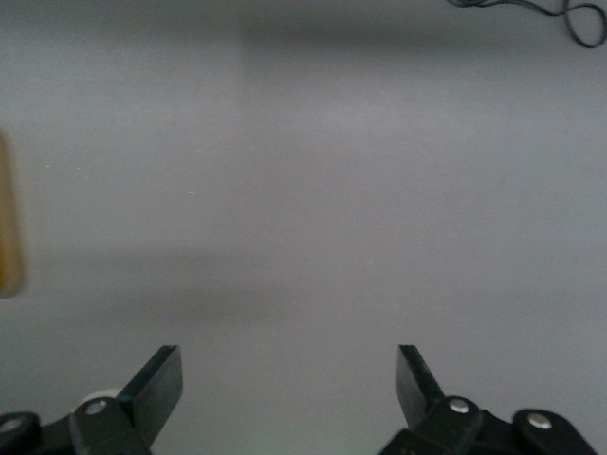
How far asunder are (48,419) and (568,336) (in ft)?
2.92

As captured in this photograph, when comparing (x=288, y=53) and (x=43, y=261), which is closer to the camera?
(x=288, y=53)

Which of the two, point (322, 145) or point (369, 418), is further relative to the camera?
point (369, 418)

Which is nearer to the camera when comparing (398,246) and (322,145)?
(322,145)

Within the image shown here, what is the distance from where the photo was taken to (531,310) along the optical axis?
0.60 m

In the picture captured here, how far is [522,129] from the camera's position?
1.783ft

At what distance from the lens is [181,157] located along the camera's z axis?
53.3 centimetres

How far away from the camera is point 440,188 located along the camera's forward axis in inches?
21.93

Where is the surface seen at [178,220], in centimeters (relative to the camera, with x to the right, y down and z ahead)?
(-19.1, -1.3, 55.2)

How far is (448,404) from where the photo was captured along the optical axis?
0.350 feet

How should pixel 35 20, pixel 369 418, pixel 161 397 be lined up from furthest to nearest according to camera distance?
pixel 369 418, pixel 35 20, pixel 161 397

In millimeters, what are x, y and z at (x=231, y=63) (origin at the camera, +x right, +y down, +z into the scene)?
(-103, -232, 509)

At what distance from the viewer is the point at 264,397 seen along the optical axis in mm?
619

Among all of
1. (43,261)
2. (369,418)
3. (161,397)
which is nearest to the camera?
(161,397)

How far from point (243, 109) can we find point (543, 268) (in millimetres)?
535

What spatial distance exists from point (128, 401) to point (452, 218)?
53.9cm

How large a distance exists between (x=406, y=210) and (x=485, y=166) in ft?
0.45

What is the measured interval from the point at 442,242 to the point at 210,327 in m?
0.39

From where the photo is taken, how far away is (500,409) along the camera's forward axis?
64.1 centimetres

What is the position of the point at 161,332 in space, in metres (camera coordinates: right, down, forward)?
(-0.232, 0.166, 0.588)

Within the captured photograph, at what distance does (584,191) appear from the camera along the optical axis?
56.7 centimetres

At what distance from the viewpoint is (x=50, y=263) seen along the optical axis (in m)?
0.56

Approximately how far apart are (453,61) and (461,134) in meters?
0.10
